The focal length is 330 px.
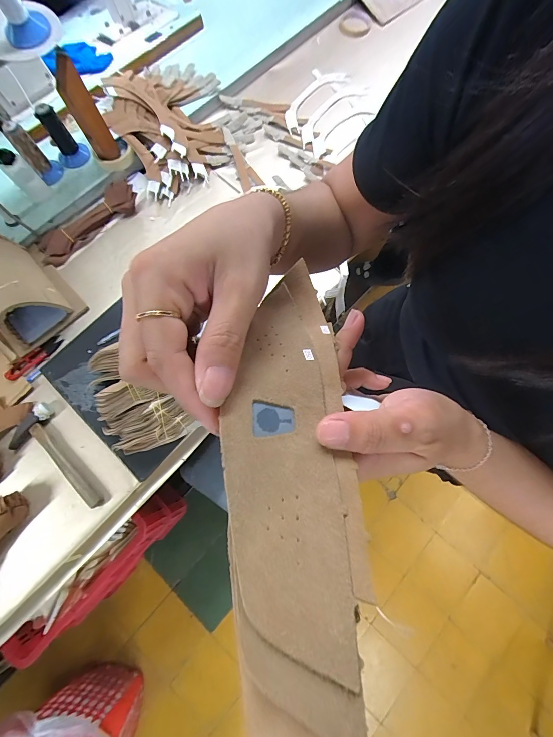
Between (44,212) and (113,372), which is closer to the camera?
(113,372)

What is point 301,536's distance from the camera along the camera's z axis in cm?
13.6

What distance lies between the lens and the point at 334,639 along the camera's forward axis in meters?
0.11

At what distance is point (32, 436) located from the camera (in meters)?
0.62

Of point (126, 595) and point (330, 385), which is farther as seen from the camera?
point (126, 595)

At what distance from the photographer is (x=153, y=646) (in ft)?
3.87

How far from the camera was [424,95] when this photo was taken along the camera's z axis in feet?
0.66

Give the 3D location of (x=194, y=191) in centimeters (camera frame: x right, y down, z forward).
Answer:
(-19.1, -41.5, 76.3)

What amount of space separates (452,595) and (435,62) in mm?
1510

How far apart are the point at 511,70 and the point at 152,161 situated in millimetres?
759

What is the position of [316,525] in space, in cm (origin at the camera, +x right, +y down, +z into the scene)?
(1.7, 6.6, 13.9)

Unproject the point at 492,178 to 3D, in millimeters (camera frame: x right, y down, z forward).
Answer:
(119, -105, 175)

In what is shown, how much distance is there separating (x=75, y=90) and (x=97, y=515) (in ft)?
2.56

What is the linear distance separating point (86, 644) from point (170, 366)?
1508 millimetres

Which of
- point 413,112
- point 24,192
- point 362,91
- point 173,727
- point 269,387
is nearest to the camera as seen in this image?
point 269,387

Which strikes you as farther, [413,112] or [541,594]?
[541,594]

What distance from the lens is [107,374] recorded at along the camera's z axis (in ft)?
1.94

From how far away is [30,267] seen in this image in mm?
666

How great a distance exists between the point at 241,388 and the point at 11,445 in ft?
2.17

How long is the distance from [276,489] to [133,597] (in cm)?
140.9

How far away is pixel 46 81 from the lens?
755mm

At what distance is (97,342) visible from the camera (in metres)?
0.65

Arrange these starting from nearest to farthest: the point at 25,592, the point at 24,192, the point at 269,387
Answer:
the point at 269,387, the point at 25,592, the point at 24,192
